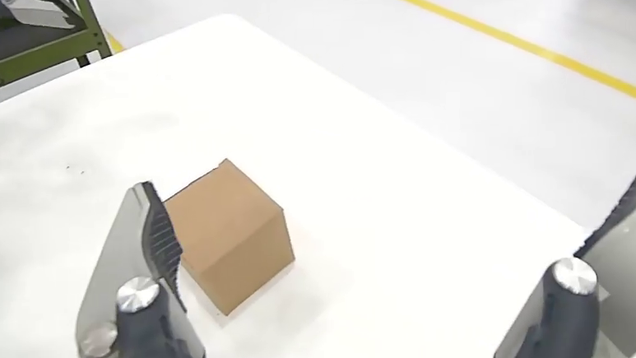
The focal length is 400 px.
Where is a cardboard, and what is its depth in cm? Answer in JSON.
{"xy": [233, 234], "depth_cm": 31.9}
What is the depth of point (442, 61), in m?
1.832
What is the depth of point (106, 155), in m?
0.480
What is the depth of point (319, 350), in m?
0.333
